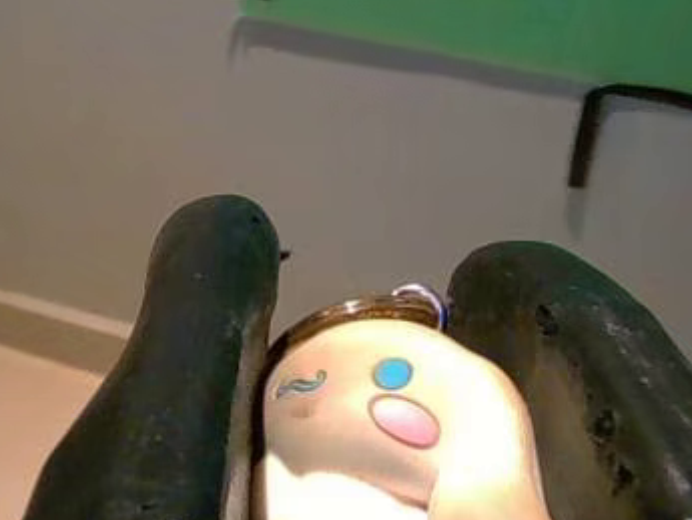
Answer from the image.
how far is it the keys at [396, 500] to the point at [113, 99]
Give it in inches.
31.9
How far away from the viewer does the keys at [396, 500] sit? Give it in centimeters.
7.5
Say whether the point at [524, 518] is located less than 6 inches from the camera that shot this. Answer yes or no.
Yes.
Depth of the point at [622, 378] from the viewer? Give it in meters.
0.071
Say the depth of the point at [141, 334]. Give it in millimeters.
76
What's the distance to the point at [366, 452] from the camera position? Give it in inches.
3.0
